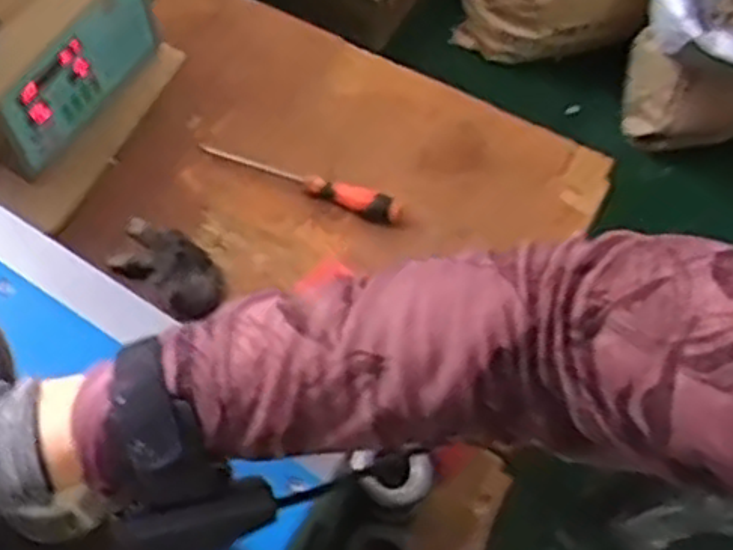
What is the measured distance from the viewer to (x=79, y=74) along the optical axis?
0.904 meters

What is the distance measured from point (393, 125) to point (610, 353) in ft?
2.377

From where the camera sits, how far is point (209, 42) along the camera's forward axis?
1.037 meters

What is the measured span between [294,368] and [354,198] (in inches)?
23.39

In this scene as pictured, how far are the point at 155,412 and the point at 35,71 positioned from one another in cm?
62.2

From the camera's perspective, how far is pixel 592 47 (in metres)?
1.716

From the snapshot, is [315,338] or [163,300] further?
[163,300]

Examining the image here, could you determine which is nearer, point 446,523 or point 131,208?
point 446,523

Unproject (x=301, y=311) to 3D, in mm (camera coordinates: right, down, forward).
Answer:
(-26, 14, 362)

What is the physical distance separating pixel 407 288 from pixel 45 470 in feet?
0.520

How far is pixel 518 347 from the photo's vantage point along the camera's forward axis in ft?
1.114

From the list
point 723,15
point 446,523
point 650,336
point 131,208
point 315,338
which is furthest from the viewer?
point 723,15

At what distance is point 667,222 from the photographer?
1.953 metres

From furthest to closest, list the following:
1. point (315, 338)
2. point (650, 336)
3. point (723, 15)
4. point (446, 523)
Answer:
1. point (723, 15)
2. point (446, 523)
3. point (315, 338)
4. point (650, 336)

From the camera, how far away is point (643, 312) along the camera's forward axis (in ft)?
1.041

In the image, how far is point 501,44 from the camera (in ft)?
5.675

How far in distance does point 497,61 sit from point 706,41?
424 mm

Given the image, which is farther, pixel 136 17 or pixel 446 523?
pixel 136 17

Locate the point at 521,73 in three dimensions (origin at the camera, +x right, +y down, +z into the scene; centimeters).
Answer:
(29.0, -38.7, 177.3)

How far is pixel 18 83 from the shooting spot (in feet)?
2.757

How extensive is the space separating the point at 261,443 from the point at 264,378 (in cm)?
2.9

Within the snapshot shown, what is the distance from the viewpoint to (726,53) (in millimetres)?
1454

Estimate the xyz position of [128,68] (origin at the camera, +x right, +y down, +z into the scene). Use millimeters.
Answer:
(-262, -228, 971)
